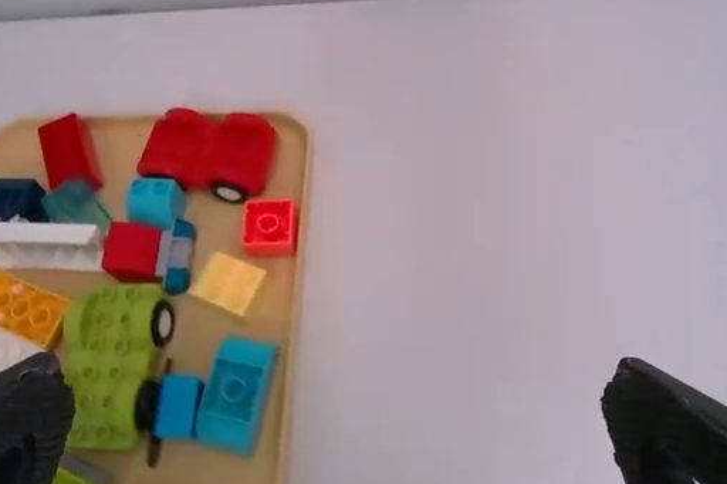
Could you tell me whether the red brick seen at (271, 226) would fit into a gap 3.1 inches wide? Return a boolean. True
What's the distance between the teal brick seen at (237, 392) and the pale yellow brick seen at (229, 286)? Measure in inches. 2.5
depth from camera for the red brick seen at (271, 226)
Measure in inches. 14.4
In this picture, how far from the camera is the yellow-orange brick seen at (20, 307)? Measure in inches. 14.1
